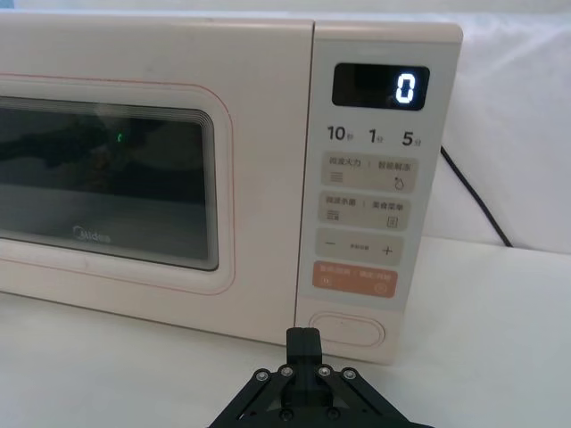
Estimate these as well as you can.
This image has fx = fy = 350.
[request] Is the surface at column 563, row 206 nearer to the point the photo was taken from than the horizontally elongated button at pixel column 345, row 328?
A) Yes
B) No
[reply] B
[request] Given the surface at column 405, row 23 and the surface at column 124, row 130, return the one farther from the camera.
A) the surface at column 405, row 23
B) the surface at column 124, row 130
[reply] B
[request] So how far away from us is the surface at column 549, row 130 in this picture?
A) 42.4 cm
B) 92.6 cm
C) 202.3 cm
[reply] A
